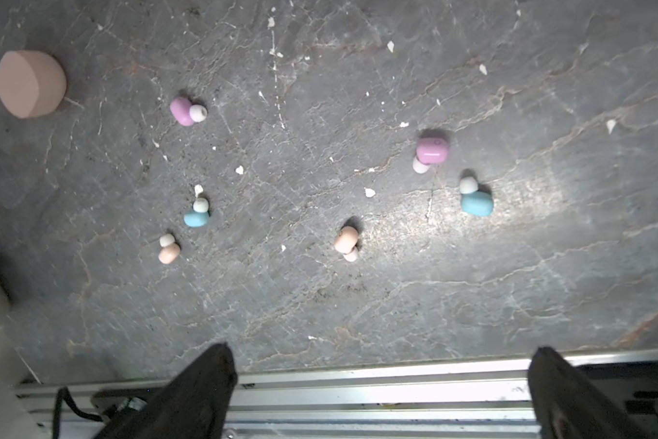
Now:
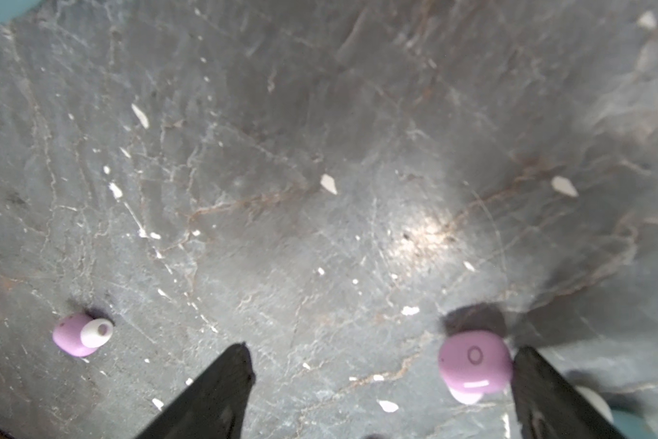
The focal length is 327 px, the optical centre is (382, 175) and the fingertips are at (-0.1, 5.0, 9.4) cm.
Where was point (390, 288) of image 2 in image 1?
[399, 109]
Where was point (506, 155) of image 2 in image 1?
[466, 50]
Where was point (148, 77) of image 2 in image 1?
out of view
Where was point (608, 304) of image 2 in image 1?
[488, 131]
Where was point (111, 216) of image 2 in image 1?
[258, 37]
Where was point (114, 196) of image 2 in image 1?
[268, 25]
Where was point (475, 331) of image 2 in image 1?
[431, 140]
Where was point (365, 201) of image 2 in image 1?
[403, 59]
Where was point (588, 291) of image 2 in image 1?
[481, 122]
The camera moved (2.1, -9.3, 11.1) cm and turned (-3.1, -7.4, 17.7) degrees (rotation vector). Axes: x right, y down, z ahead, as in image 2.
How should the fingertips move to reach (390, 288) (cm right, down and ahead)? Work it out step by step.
In image 1: (399, 109)
Lens distortion: small
With the camera's turn undone = (399, 109) rotated by (3.1, 7.4, -17.7) degrees = (417, 81)
Shift in y = 81 - 288 = -207 px
Pixels from centre = 81 - 175 = -94 px
Depth = (focal length * move down - pixels from centre * move ahead) / shift = (327 * (-9.3) - (-94) * 11.1) / (-207) = (-3041.1 - (-1043.4)) / (-207) = -1997.7 / (-207) = 9.7 cm
Right of the camera ~ 0.2 cm
Down from the camera ~ 3.1 cm
Offset = (right, down, depth) - fingertips = (0.2, 3.1, 9.7) - (-0.1, 5.0, 9.4) = (0.3, -1.9, 0.3) cm
Would the fingertips close on that exact spot? maybe
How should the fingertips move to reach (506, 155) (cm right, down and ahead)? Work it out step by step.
In image 1: (466, 50)
Lens distortion: small, but non-square pixels can throw off triangulation
Depth ~ 7.5 cm
Right of the camera = (x - centre x) * depth / focal length = (506 - 382) * 7.5 / 327 = 2.8 cm
Down from the camera = (y - centre y) * depth / focal length = (155 - 175) * 7.5 / 327 = -0.5 cm
Offset = (right, down, depth) - fingertips = (2.8, -0.5, 7.5) - (-0.1, 5.0, 9.4) = (2.9, -5.5, -1.9) cm
Would the fingertips close on that exact spot? no
